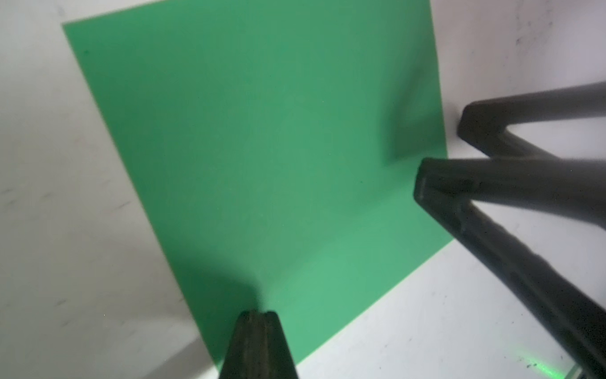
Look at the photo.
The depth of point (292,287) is 10.7cm.
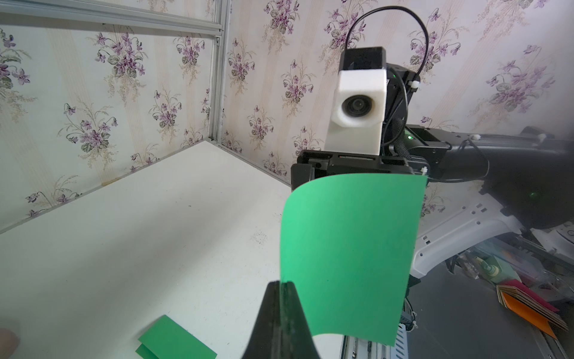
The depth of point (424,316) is 52.0cm.
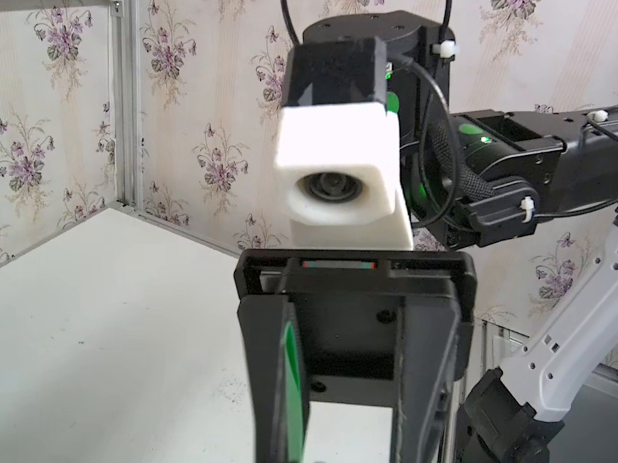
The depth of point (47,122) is 76.1cm.
